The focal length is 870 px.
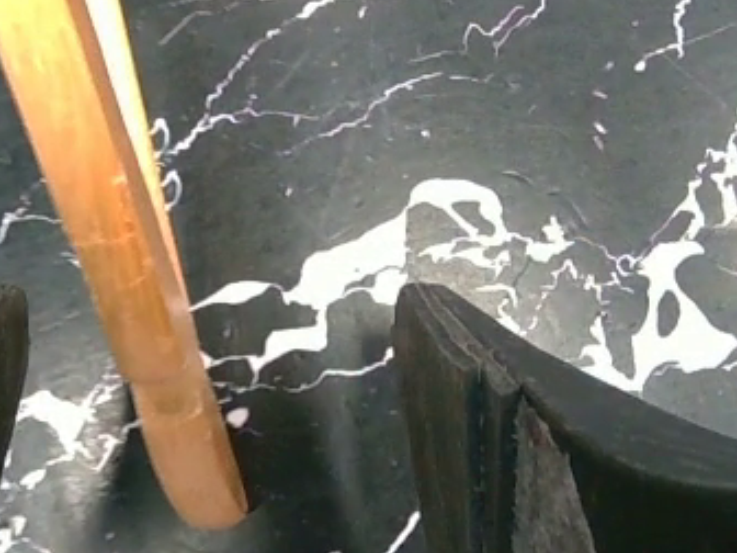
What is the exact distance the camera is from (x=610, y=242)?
197 mm

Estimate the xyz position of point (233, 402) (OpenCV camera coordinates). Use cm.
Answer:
(-3.0, 2.7, 18.9)

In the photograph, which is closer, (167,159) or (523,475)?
(523,475)

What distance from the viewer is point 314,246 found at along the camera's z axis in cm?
19.4

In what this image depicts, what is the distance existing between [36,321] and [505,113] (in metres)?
0.117

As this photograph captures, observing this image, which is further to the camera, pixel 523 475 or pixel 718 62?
pixel 718 62

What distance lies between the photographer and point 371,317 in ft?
0.632

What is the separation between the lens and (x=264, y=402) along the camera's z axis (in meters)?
0.190

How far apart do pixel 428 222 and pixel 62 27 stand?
0.110 m

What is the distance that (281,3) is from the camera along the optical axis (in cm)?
20.1

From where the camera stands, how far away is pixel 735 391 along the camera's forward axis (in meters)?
0.193

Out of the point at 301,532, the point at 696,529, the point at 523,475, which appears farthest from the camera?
the point at 301,532

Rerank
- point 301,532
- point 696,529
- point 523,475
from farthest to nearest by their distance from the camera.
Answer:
point 301,532, point 523,475, point 696,529

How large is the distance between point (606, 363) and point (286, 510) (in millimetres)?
75

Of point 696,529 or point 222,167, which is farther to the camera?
point 222,167

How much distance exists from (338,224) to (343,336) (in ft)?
0.082

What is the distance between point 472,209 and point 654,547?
0.134m

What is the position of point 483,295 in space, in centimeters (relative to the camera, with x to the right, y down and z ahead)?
(2.5, 0.4, 19.4)

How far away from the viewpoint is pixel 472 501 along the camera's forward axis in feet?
0.373

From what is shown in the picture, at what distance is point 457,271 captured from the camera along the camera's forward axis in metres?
0.195

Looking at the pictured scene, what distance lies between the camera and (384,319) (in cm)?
19.3

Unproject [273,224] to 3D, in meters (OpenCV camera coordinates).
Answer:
(-0.022, -0.012, 0.195)
